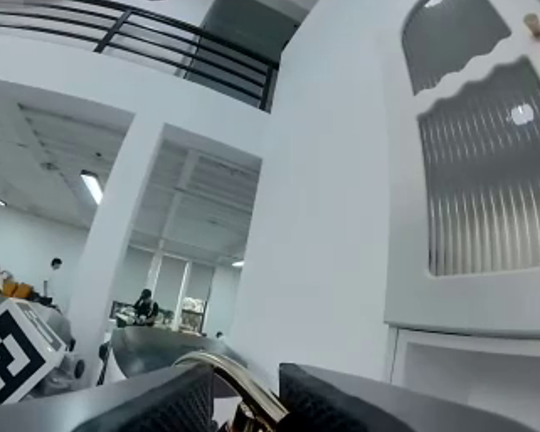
**point (x=157, y=135) or point (x=86, y=320) nearer to camera**
point (x=86, y=320)

**Where along the depth axis is point (x=51, y=73), counting from the camera? Round it. Write numbers in words.**
one hundred thirty-eight centimetres

**Measure point (x=29, y=165) to point (x=190, y=184), straight line. Round it. Write numbers in words.**
two hundred forty-eight centimetres

**How far from the camera would you say point (x=241, y=348) is? Round it. Write numbers in words.**
one hundred thirty centimetres

**How much farther than point (x=480, y=273) is point (x=29, y=165) from the camera? Round it. Write numbers in words.**
two hundred fifty centimetres

**Point (x=157, y=135) from point (x=480, y=273), distance? Round it. Write numbers in words.**
one hundred eighty-one centimetres

**Estimate depth: point (x=190, y=184). Round it. Write numbers in words.**
two hundred eighty-four centimetres

